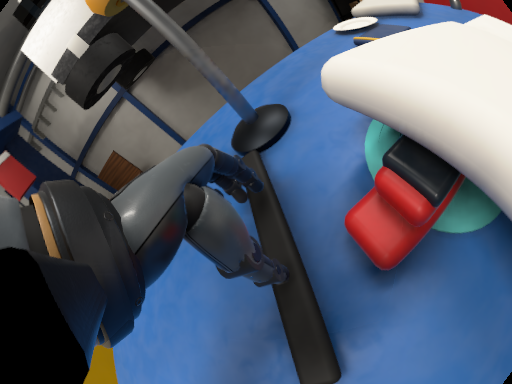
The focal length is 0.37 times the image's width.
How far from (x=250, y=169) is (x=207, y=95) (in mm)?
2507

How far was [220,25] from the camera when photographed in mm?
1697

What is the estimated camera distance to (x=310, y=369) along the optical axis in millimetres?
94

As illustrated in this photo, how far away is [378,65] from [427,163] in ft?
0.238

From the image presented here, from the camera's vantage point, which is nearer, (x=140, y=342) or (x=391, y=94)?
(x=391, y=94)

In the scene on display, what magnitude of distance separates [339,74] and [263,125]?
0.178m

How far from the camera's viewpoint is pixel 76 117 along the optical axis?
1584 millimetres

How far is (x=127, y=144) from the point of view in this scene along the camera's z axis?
2177 millimetres

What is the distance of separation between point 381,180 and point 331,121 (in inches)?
6.14

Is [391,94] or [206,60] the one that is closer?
[391,94]

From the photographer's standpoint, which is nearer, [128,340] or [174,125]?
[128,340]

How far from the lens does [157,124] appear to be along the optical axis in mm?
2138

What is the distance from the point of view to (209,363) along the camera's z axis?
153mm

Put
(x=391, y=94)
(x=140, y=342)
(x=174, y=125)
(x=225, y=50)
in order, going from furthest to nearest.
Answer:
(x=174, y=125), (x=225, y=50), (x=140, y=342), (x=391, y=94)

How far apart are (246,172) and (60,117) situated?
3.144m

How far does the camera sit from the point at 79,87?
508 mm

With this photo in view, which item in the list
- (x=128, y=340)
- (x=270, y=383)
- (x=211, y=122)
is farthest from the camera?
(x=211, y=122)

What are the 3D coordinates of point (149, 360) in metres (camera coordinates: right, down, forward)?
(-0.185, 0.292, 0.195)

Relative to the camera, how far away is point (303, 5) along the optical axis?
5.719 feet

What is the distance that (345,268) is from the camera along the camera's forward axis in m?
0.142

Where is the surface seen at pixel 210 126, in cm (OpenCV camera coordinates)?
(-12.5, -18.0, 48.8)

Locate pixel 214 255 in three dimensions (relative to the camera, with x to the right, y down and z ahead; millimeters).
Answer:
(-21, 33, 91)

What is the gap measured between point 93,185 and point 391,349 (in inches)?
136.90
